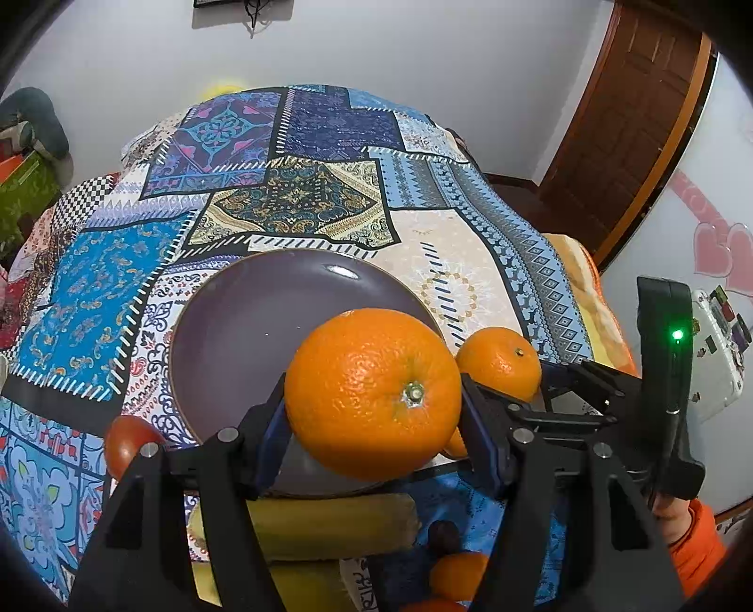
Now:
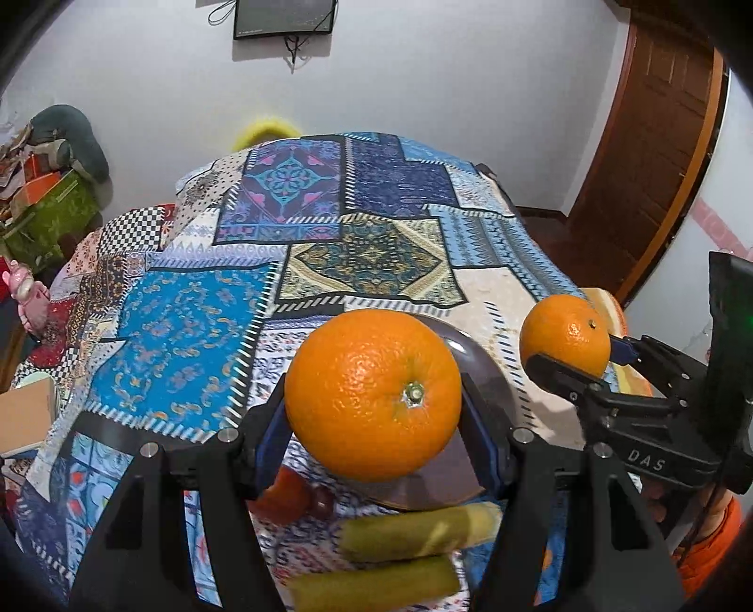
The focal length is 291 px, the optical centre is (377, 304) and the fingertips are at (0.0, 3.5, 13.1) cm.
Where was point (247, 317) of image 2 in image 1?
[153, 265]
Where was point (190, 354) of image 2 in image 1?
[94, 306]
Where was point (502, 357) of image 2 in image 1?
[438, 305]
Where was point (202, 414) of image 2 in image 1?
[93, 367]
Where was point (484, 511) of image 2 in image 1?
[392, 506]
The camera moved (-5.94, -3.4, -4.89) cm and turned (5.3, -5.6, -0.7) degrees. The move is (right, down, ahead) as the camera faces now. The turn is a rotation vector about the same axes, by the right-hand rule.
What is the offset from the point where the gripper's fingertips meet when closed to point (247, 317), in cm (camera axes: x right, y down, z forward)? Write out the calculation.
Match in image 1: (153, 265)
Lens distortion: too large to triangulate
Depth by eye ≈ 30.3 cm
Right of the camera ≈ -14.6 cm
Down from the camera ≈ 1.5 cm
From the fingertips = (right, down, depth) - fingertips = (-14.6, 1.5, 30.3) - (0.0, 3.5, 13.1) = (-14.6, -2.0, 17.2) cm
Would closing now pinch that exact spot? no
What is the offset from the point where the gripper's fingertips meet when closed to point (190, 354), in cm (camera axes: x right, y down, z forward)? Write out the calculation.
Match in image 1: (94, 306)
Lens distortion: too large to triangulate
Depth by eye ≈ 24.5 cm
Right of the camera ≈ -18.8 cm
Down from the camera ≈ 5.1 cm
From the fingertips = (right, down, depth) - fingertips = (-18.8, 5.1, 24.5) - (0.0, 3.5, 13.1) = (-18.8, 1.6, 11.4) cm
Would closing now pinch that exact spot? no
